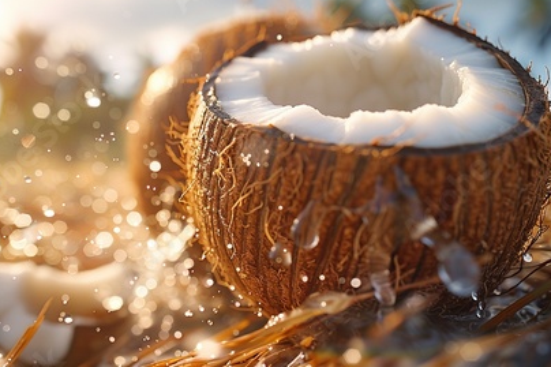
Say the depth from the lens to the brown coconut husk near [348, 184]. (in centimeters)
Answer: about 35.4 cm
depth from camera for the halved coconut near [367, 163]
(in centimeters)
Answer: about 35.1 cm
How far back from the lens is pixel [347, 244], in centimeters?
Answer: about 36.3 cm
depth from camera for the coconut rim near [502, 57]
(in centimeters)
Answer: about 40.5 cm
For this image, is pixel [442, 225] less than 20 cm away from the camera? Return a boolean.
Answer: false
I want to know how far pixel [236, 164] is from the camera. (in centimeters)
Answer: about 37.2 cm
